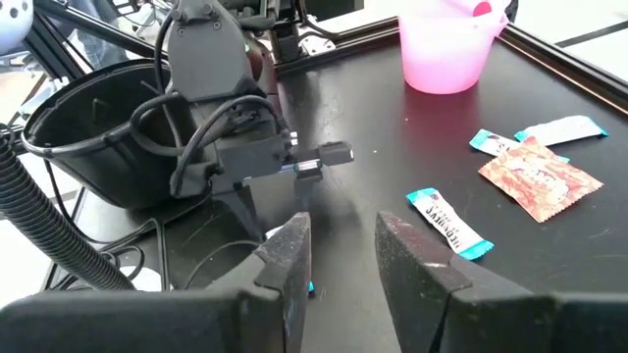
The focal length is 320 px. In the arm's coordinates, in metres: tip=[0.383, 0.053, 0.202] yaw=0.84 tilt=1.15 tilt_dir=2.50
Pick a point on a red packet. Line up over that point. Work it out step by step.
Red packet: at (542, 181)
Spot straight below the gripper: below the image
Offset right in the image ≈ 0.193 m
Offset up in the image ≈ 0.165 m
Image right, in the arm's axes = (cos(yaw), sin(yaw)) = (cos(0.84), sin(0.84)) = (0.667, 0.745)
Image up, in the arm's axes = (-sin(yaw), cos(yaw)) = (-0.745, 0.667)
Move = offset right × image right + offset up × image up = 0.193 × (0.667, 0.745) + 0.165 × (-0.745, 0.667) = (0.006, 0.254) m
New position = tip + move = (0.383, 0.053) + (0.006, 0.254) = (0.389, 0.307) m
Length of the move = √(0.006² + 0.254²) = 0.254 m
Lined up already (within 0.02 m)? 0.254 ≥ 0.02, so no
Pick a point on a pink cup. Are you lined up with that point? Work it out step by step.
Pink cup: at (447, 37)
Spot straight below the gripper: below the image
Offset right in the image ≈ 0.142 m
Offset up in the image ≈ 0.345 m
Image right, in the arm's axes = (cos(yaw), sin(yaw)) = (cos(0.84), sin(0.84)) = (0.667, 0.745)
Image up, in the arm's axes = (-sin(yaw), cos(yaw)) = (-0.745, 0.667)
Move = offset right × image right + offset up × image up = 0.142 × (0.667, 0.745) + 0.345 × (-0.745, 0.667) = (-0.162, 0.336) m
New position = tip + move = (0.383, 0.053) + (-0.162, 0.336) = (0.221, 0.389) m
Length of the move = √((-0.162)² + 0.336²) = 0.373 m
Lined up (within 0.02 m)? 0.373 ≥ 0.02, so no
